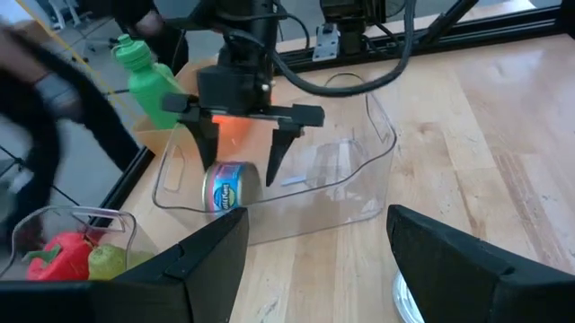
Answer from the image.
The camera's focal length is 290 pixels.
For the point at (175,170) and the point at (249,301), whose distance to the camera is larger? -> The point at (175,170)
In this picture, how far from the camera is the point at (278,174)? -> 16.7 inches
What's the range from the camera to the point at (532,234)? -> 11.1 inches
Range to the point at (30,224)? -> 12.4 inches
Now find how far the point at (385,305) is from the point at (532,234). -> 6.3 inches
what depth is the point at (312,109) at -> 11.6 inches
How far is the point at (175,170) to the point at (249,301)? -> 7.3 inches
